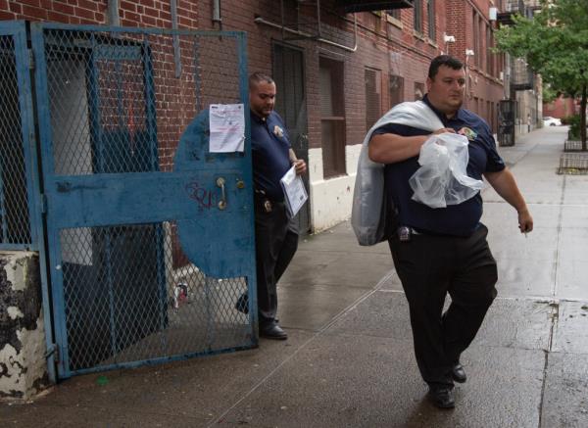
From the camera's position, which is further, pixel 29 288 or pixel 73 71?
pixel 73 71

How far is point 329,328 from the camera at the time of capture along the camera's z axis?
17.2 feet

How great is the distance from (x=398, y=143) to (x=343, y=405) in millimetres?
1478

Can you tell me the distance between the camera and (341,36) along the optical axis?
10867mm

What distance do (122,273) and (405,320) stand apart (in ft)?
7.39

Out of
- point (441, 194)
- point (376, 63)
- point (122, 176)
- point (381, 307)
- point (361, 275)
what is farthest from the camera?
point (376, 63)

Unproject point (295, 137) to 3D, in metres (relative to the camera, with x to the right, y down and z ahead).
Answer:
(0.02, -1.01, 9.10)

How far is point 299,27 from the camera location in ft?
30.6

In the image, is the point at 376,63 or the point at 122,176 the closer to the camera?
the point at 122,176

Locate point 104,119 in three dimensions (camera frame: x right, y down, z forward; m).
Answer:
(-1.18, -0.59, 4.29)

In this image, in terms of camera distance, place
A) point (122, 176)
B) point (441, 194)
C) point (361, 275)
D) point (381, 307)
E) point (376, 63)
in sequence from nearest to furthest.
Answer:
1. point (441, 194)
2. point (122, 176)
3. point (381, 307)
4. point (361, 275)
5. point (376, 63)

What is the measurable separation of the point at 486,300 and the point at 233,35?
7.21ft

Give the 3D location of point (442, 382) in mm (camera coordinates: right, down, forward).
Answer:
(808, 918, 3740)

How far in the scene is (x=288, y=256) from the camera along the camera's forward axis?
513 centimetres

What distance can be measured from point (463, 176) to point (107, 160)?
7.27ft

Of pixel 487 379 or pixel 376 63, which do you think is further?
pixel 376 63

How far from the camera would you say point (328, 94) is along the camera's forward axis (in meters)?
10.8

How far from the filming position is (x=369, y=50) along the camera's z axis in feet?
40.7

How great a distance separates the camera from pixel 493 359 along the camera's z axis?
446 cm

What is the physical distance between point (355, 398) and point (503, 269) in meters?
3.73

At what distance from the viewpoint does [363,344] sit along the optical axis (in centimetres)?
484

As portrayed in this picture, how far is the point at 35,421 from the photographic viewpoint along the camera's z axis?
367cm

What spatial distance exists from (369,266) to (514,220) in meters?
3.79
